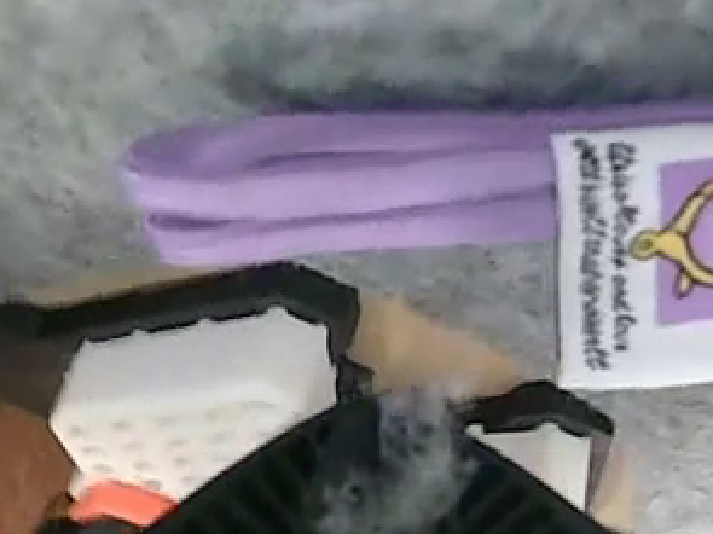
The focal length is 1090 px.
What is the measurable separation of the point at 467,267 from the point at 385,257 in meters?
0.01

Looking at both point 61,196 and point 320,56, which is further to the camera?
point 61,196

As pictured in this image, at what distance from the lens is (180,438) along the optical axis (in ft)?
0.65

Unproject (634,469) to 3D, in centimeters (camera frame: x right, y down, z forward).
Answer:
(5.4, 3.9, 20.6)

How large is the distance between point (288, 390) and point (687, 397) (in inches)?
2.64

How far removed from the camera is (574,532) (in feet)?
0.36

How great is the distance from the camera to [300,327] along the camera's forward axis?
0.18 m

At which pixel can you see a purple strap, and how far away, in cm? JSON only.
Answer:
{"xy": [400, 172], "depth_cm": 13.2}

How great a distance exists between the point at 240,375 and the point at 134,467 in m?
0.05

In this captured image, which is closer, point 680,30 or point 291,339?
point 680,30

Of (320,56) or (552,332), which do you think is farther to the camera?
(552,332)

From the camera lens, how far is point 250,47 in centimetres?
13.5

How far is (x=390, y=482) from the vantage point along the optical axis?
11.7cm

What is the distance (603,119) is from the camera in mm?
125

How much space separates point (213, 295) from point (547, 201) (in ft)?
0.24

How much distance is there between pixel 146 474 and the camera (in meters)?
0.22

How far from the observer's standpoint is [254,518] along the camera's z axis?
0.11 metres

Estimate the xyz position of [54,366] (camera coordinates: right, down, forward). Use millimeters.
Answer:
(-59, 19, 221)
